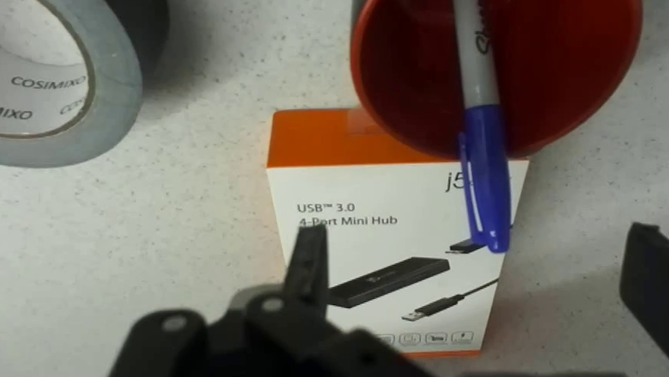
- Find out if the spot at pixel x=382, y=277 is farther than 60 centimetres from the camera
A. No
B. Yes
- A. No
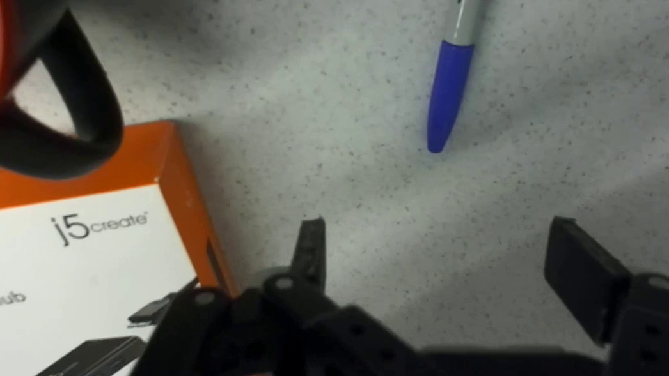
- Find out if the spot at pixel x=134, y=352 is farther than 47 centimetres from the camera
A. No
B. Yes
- A. No
